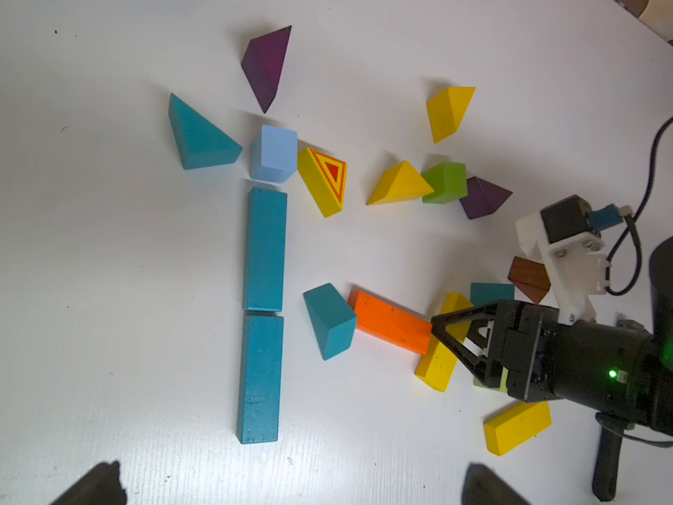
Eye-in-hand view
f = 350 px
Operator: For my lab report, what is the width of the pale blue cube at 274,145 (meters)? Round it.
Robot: 0.03
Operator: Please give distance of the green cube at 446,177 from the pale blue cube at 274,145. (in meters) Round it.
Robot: 0.17
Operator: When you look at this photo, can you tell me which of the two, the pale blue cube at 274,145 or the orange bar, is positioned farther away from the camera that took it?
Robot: orange bar
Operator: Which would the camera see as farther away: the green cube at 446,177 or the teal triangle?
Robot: green cube
